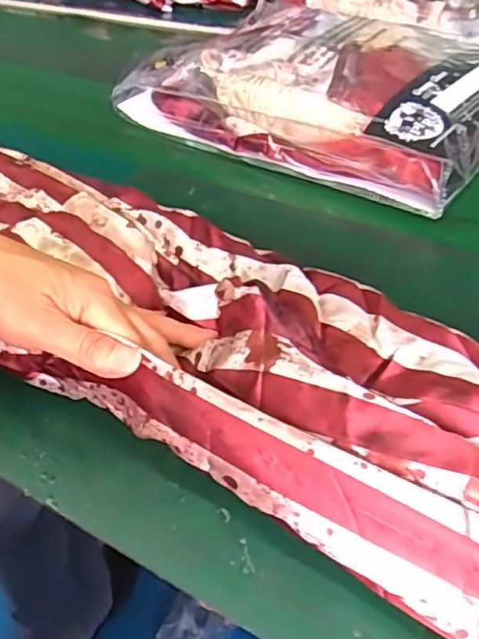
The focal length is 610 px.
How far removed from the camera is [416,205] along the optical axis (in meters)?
0.56

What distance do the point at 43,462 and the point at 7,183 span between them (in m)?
0.26

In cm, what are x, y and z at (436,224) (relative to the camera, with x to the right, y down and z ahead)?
(16.8, -8.3, 55.5)

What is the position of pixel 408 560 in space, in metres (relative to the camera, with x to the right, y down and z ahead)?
(0.074, 0.108, 0.289)

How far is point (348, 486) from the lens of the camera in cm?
29.9

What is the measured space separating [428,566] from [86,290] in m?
0.22

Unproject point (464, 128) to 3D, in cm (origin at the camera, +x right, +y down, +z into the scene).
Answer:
(19.0, -16.5, 55.1)

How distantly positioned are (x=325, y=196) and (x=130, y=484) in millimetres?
356

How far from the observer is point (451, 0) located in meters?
0.85

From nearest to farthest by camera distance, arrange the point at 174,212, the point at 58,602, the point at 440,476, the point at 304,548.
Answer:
the point at 440,476
the point at 304,548
the point at 174,212
the point at 58,602

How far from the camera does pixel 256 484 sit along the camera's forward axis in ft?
1.04

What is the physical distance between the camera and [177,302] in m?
0.43

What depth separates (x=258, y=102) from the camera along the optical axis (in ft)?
2.03

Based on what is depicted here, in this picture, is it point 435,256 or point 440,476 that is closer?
point 440,476

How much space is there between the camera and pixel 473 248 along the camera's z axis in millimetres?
538

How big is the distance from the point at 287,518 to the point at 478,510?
3.42 inches

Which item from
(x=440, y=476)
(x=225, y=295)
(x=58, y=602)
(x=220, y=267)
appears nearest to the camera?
(x=440, y=476)

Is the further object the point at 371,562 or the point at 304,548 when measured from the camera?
the point at 304,548

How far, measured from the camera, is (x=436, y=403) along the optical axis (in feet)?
1.11

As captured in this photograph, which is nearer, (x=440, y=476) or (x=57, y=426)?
(x=440, y=476)

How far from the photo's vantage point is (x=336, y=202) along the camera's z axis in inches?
23.60

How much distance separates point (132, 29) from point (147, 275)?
0.76m

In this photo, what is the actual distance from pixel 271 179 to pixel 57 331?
36.5 cm
